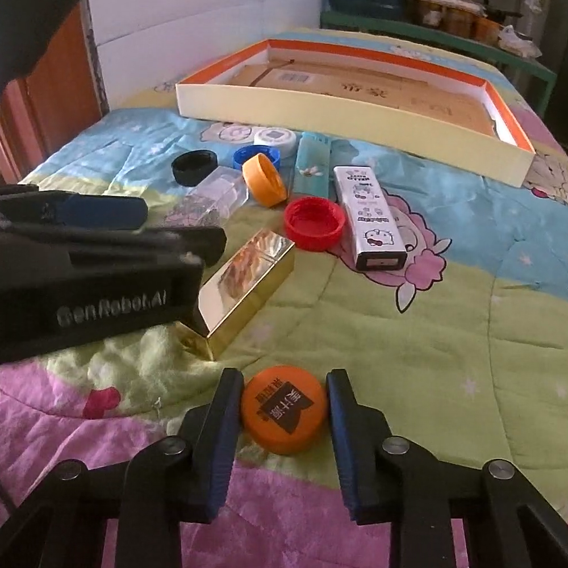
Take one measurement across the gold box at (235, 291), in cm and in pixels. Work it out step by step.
Actual size ~ 2.3 cm
Endpoints: (215, 274), (257, 310)
Apparent size = sqrt((257 - 215)**2 + (310 - 274)**2) = 55 px
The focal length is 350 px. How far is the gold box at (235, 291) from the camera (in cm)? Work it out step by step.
Depth = focal length * actual size / apparent size = 350 * 2.3 / 55 = 14.6 cm
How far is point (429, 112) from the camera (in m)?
0.294
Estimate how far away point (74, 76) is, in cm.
25.2
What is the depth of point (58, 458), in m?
0.103
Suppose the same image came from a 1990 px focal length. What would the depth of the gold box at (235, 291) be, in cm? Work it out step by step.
Depth = focal length * actual size / apparent size = 1990 * 2.3 / 55 = 83.2 cm
